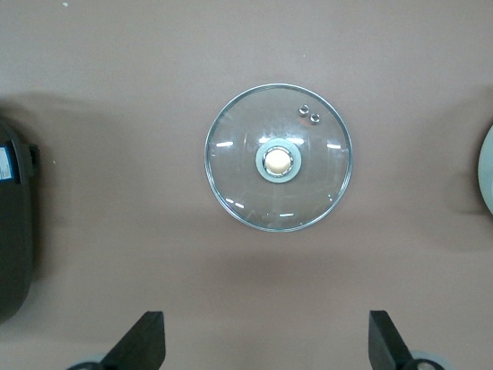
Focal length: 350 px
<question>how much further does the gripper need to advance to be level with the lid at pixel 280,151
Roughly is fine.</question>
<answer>0.36 m.</answer>
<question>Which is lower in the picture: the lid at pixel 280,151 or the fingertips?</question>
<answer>The fingertips.</answer>
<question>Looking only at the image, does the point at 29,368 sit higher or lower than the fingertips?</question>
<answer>Lower.</answer>
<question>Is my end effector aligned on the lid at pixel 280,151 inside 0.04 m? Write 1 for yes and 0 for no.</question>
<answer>0</answer>
